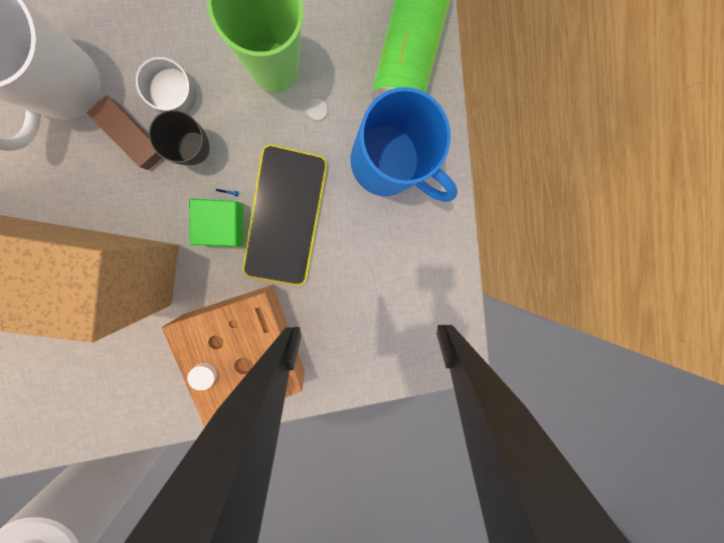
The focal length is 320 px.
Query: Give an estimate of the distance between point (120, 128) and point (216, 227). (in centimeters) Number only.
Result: 13
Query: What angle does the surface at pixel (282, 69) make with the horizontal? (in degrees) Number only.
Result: 83
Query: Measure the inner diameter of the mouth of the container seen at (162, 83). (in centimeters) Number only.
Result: 4
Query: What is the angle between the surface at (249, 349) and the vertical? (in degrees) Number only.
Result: 90
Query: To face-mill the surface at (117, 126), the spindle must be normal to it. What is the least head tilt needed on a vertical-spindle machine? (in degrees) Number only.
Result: 0
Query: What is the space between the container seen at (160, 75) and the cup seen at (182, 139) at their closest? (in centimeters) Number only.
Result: 1
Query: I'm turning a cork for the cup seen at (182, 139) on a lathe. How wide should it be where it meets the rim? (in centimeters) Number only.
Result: 4
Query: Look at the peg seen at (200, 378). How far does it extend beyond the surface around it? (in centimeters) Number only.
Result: 1
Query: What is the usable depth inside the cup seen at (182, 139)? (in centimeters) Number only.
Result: 4
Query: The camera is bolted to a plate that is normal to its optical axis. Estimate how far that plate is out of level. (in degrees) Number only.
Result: 10
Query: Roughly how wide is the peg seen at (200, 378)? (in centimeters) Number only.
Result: 2
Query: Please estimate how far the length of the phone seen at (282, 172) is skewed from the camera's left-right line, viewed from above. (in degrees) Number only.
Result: 79
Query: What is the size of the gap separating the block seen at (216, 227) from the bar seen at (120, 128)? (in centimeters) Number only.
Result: 6
